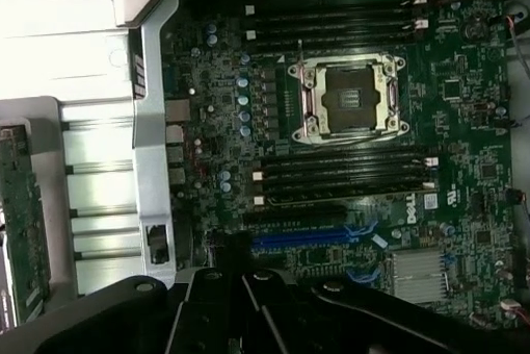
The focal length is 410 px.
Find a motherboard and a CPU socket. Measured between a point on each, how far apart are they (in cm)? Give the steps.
Motherboard: pixel (337, 129), depth: about 35.1 cm
CPU socket: pixel (348, 91), depth: about 35.0 cm
Difference across the image: about 3.4 cm
Depth difference = 35.1 - 35.0 = 0.1 cm
Straight-line distance = sqrt(difference across the image^2 + depth difference^2) = sqrt(3.4^2 + 0.1^2) = 3.4 cm
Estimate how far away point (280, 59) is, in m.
0.351
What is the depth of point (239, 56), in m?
0.349
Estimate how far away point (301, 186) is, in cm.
35.2
